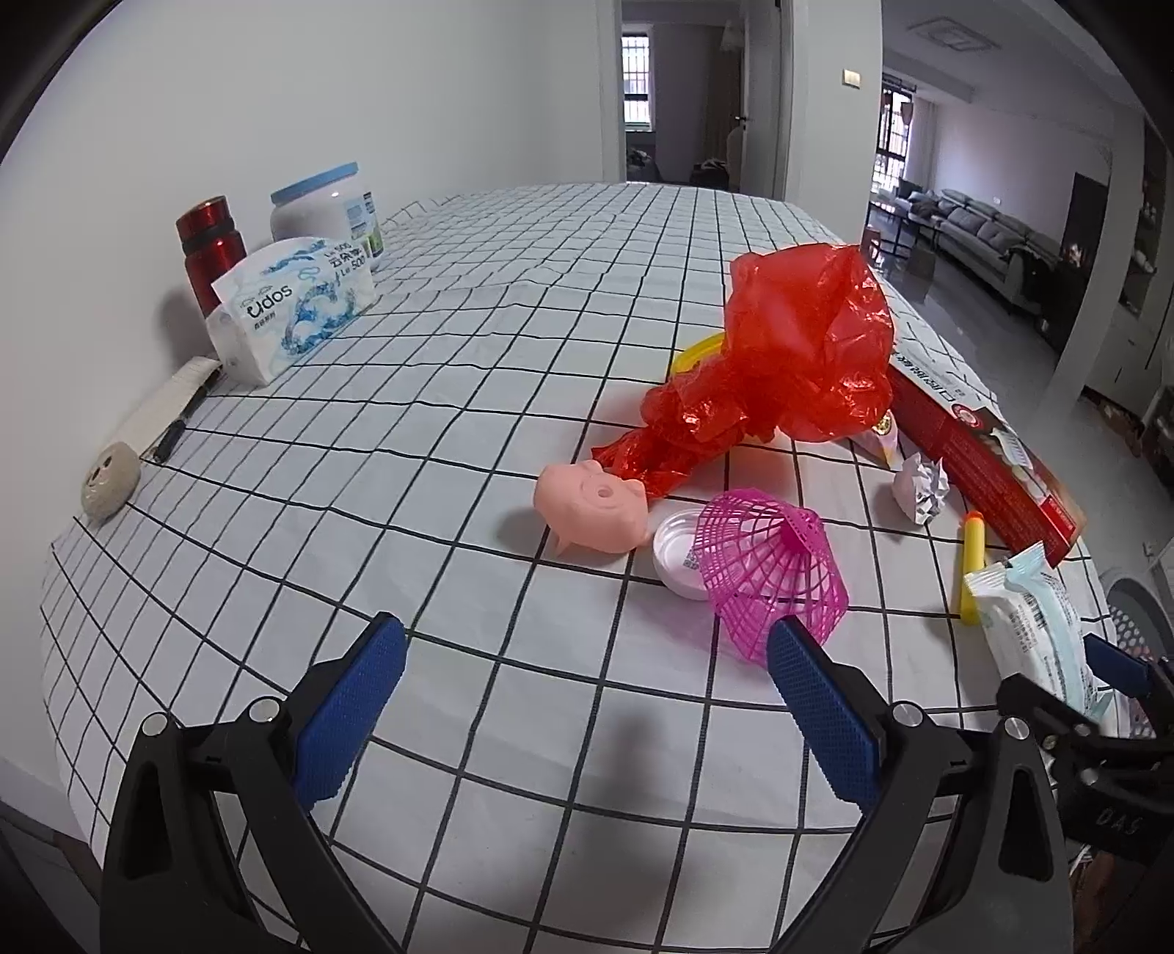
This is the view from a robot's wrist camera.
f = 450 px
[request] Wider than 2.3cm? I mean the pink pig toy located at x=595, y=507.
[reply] Yes.
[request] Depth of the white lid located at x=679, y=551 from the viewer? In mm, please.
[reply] 186mm.
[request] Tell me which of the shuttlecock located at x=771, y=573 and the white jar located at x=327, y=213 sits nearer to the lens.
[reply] The shuttlecock.
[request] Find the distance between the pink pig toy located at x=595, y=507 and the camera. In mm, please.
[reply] 175mm.
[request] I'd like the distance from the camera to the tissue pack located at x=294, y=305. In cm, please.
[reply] 31.2cm.
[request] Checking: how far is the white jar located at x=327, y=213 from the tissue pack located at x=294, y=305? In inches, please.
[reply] 7.3in.
